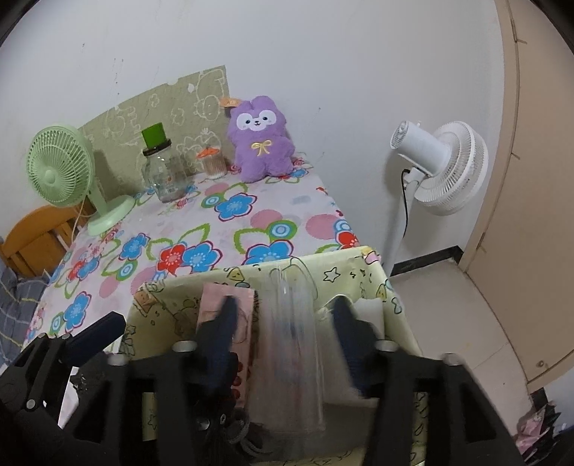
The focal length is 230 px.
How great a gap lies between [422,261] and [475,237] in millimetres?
339

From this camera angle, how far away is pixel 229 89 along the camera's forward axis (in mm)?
497

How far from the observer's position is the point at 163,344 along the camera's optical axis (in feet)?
0.531

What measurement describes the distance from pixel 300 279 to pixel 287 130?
0.527 meters

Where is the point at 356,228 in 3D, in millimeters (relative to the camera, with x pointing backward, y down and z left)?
(-846, -20, -264)

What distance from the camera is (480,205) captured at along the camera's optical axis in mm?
853

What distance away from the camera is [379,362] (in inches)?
2.60

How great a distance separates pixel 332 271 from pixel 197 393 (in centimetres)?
13.1

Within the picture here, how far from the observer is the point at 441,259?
3.683 ft

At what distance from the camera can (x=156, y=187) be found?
474mm

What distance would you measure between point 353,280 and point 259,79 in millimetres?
548

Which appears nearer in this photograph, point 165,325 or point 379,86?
point 165,325

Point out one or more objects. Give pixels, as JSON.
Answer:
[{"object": "clear plastic pack", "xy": [292, 346]}]

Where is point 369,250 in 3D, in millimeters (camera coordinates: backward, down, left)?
(-166, 13, -62)

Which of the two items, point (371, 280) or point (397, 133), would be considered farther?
point (397, 133)

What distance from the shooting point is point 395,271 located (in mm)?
1108

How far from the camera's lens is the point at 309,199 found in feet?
1.371
